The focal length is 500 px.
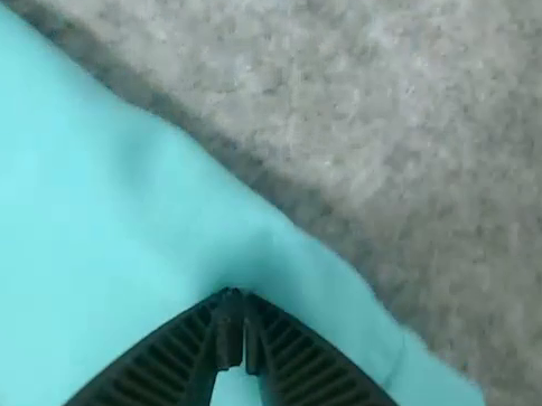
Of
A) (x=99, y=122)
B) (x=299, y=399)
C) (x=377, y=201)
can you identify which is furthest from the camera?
(x=377, y=201)

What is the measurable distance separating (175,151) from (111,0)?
37mm

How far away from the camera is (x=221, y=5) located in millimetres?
120

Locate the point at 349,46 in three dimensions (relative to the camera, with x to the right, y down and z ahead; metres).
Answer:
(0.019, -0.038, 0.125)

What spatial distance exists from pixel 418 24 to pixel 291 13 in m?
0.031

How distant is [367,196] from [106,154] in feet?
0.218

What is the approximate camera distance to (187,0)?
119 millimetres

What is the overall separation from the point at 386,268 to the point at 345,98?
0.048 m

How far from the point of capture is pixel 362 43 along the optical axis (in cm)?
12.5

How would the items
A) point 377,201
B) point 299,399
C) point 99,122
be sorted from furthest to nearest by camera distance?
point 377,201 > point 99,122 > point 299,399

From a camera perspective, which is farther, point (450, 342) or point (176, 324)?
point (450, 342)

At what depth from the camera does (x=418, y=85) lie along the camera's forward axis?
0.422 ft

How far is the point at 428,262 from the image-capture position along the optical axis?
14.0cm

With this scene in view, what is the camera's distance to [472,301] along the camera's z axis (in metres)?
0.144

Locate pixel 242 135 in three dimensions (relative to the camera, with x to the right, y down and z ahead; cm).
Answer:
(-0.7, -1.7, 12.8)

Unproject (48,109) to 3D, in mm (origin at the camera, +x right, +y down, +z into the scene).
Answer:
(-49, -21, 113)

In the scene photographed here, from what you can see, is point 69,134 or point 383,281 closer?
point 69,134

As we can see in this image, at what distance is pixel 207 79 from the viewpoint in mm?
124

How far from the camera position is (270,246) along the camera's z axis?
4.84 inches

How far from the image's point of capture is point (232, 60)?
0.405ft

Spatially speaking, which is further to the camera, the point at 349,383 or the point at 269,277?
the point at 269,277

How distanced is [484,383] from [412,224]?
0.057 m
